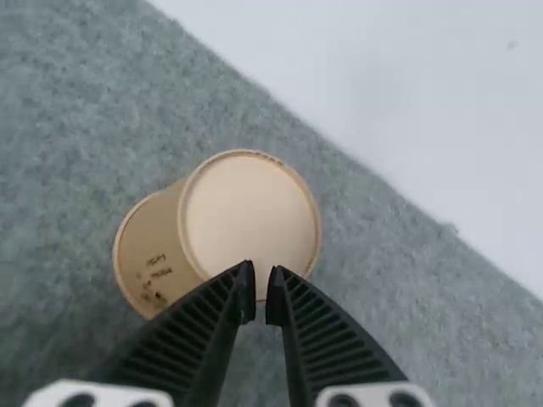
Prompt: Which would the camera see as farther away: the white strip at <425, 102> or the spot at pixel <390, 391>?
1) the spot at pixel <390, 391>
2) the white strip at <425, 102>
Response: 2

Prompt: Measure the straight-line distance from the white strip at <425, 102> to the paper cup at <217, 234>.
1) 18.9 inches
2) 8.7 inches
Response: 2

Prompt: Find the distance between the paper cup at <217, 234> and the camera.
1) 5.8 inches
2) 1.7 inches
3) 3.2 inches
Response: 1

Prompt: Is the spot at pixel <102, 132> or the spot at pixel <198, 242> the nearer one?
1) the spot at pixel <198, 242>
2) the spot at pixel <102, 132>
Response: 1

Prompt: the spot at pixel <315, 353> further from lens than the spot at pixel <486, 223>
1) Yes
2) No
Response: 2

